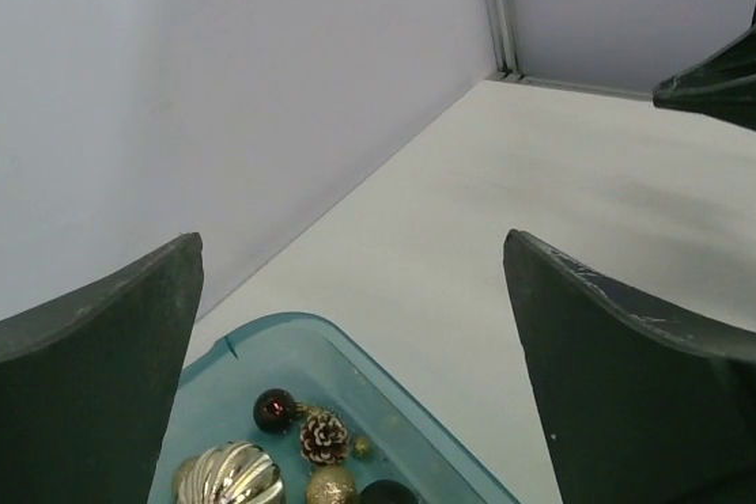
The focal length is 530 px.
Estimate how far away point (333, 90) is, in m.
0.679
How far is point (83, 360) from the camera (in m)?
0.086
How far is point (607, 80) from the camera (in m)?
0.798
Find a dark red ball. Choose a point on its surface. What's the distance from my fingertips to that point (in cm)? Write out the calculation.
Where the fingertips would meet: pixel (352, 245), depth ≈ 14.9 cm
Dark red ball: pixel (276, 409), depth ≈ 44.4 cm
Forward = object depth − fingertip depth = 44.4 − 14.9 = 29.5 cm
Right of the fingertips ≈ -6.8 cm
Down from the fingertips ≈ 17.4 cm
Straight-line distance = √(forward² + right² + down²) = √(29.5² + (-6.8)² + 17.4²) = 34.9 cm
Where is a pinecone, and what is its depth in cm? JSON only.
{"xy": [324, 436], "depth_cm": 40.9}
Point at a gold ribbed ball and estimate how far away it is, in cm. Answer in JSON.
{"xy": [230, 477], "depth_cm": 36.6}
